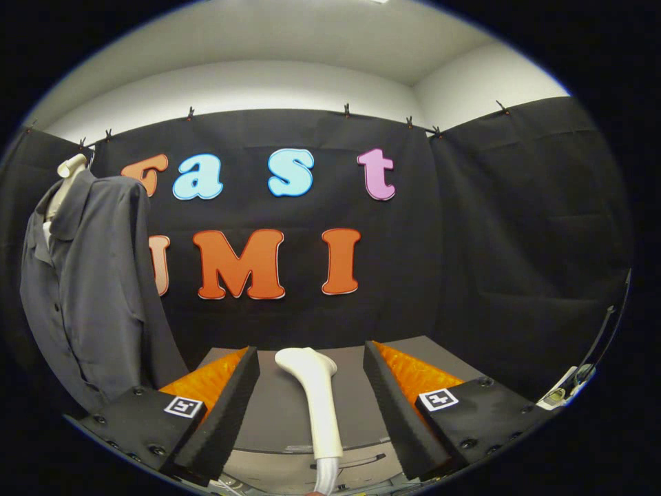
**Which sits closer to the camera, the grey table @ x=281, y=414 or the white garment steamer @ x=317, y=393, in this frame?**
grey table

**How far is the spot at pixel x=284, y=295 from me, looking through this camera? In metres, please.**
0.927

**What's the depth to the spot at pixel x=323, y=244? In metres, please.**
0.980

